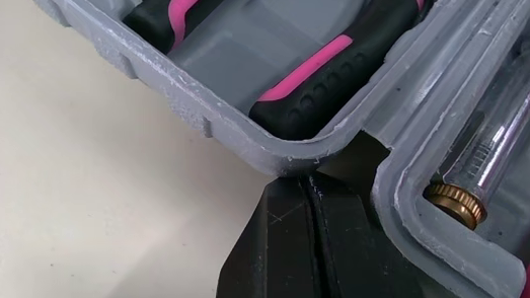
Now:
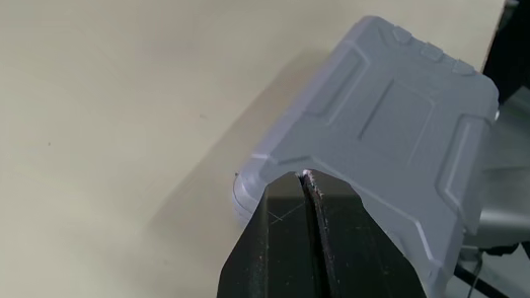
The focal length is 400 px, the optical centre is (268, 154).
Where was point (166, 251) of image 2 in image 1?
out of view
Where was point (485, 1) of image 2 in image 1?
out of view
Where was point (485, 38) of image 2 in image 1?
out of view
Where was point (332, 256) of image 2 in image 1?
on the gripper
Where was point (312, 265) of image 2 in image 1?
on the gripper
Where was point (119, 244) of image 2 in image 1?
out of view
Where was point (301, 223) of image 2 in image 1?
on the gripper
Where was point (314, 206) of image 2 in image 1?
on the gripper
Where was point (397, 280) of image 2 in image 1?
on the gripper
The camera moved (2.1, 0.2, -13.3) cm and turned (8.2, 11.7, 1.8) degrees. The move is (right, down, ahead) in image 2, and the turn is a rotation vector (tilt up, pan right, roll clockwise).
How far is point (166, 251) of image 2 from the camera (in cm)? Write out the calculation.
In image 1: out of view, so can't triangulate
Estimated depth ≈ 20.6 cm
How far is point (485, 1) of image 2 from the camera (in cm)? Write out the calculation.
In image 1: out of view, so can't triangulate
Estimated depth ≈ 46.6 cm
